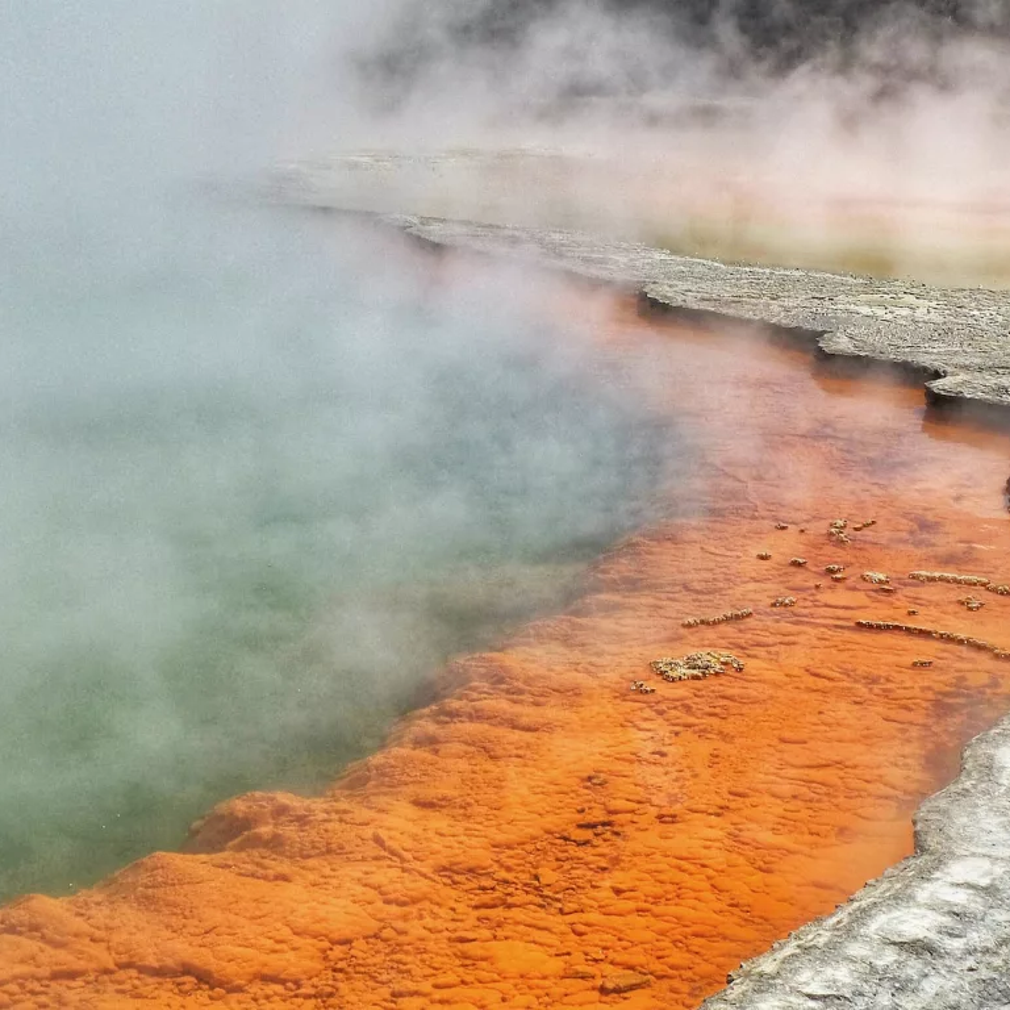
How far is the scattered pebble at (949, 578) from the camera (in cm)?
387.7
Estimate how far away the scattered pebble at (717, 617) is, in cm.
369.3
